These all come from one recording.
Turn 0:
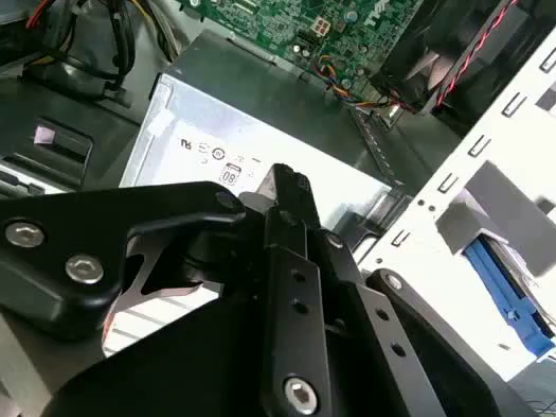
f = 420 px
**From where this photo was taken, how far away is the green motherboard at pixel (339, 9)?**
around 30.9 cm

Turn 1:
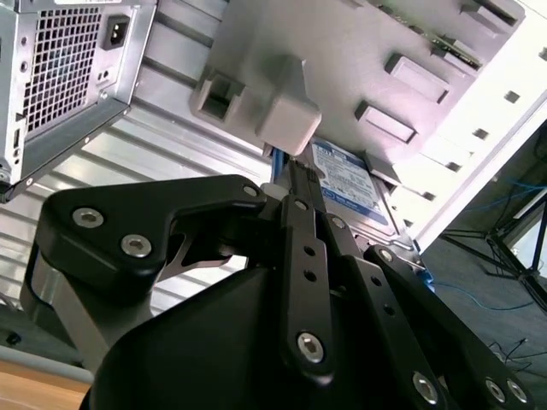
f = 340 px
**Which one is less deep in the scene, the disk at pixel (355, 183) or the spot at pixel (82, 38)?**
the spot at pixel (82, 38)

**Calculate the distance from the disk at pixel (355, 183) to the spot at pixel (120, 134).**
around 23.8 cm

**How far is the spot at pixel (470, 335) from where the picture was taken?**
around 9.5 cm

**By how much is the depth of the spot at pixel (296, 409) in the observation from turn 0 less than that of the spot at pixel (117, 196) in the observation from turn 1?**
2.3 cm

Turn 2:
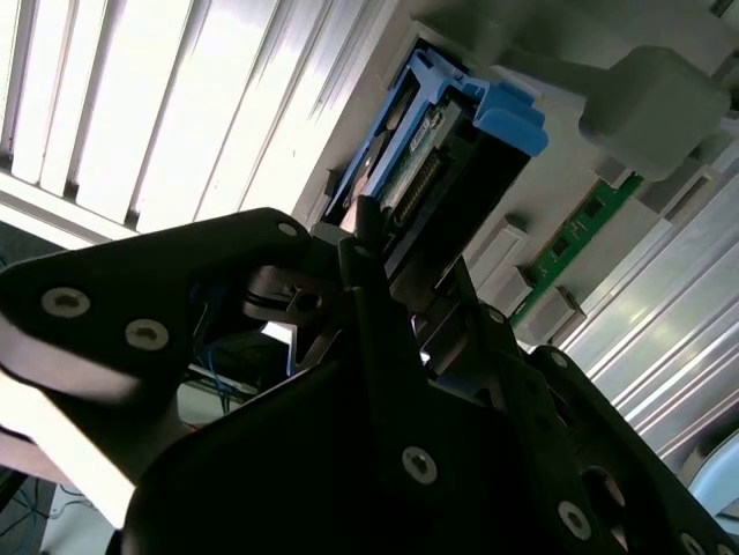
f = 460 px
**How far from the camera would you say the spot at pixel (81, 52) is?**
around 24.9 cm

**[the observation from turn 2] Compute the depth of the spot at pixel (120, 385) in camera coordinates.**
around 6.4 cm

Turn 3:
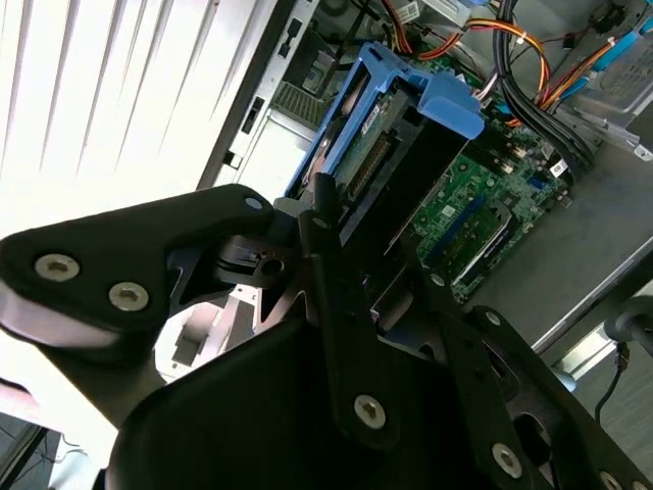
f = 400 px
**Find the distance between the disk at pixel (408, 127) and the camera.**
around 12.0 cm

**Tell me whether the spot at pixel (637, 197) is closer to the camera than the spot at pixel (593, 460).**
no

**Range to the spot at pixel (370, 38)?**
around 38.9 cm

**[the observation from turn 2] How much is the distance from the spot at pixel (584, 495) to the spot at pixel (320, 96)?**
around 24.1 cm

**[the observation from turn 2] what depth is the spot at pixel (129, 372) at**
around 6.4 cm

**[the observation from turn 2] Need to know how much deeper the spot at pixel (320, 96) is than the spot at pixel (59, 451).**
around 19.2 cm

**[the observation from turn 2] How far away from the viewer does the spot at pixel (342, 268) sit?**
around 11.3 cm

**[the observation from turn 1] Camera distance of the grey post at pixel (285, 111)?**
around 17.6 cm

